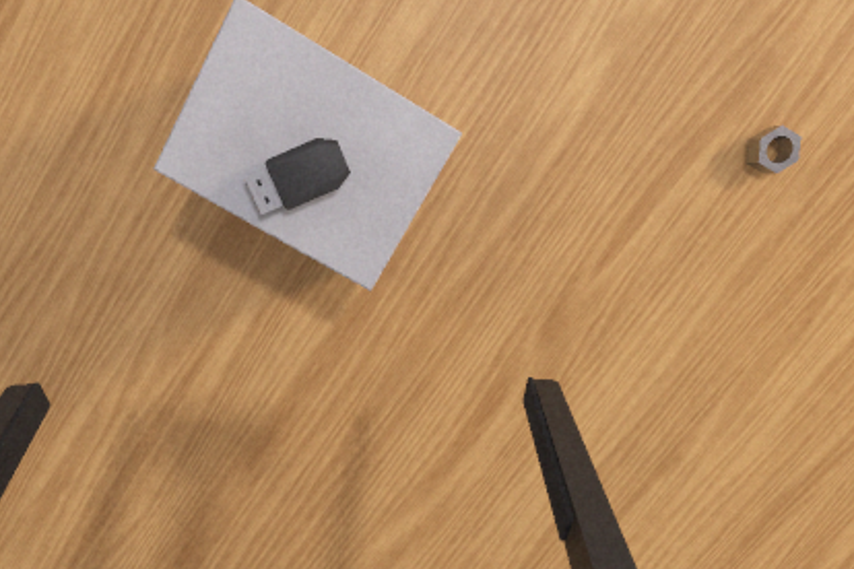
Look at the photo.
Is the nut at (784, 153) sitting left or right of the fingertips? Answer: Right.
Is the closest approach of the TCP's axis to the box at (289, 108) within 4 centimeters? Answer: yep
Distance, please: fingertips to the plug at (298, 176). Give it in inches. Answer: That's about 3.9 inches.
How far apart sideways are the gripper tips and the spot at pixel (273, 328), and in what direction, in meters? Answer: Around 0.032 meters left.
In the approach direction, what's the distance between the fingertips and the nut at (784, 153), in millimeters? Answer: Still 184 millimeters.
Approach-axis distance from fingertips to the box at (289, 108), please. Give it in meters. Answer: Around 0.118 meters to go.
